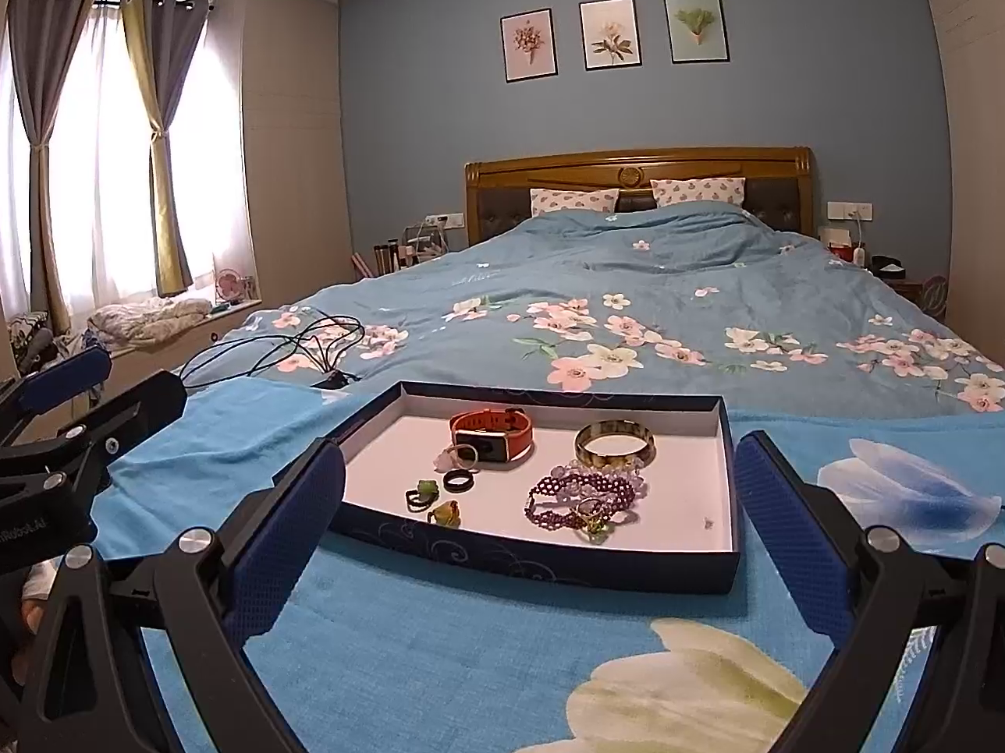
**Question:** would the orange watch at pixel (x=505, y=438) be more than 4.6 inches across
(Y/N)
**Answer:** N

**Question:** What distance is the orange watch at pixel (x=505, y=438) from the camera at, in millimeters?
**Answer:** 350 millimeters

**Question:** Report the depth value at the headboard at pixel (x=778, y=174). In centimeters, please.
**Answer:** 201 centimeters

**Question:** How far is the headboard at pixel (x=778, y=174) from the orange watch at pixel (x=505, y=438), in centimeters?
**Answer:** 216 centimeters

